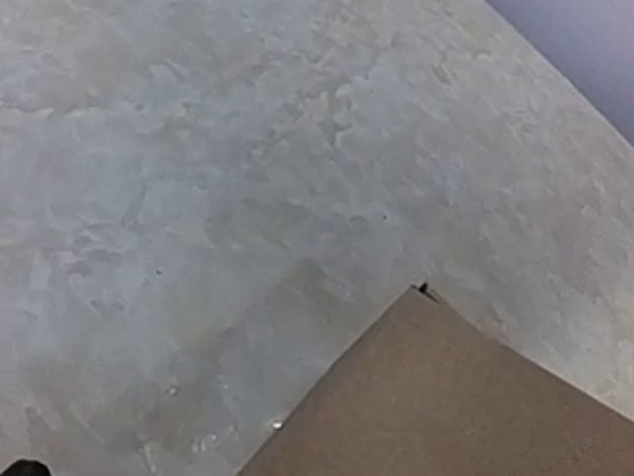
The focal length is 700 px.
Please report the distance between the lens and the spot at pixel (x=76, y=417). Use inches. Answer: 8.6 inches
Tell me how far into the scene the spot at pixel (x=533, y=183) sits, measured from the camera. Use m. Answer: 0.447 meters
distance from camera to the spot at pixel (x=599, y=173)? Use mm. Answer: 505 millimeters
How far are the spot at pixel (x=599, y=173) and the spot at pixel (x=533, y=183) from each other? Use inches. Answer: 3.7 inches
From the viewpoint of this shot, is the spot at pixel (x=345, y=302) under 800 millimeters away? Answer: yep
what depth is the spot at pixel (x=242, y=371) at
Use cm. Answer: 26.1 centimeters
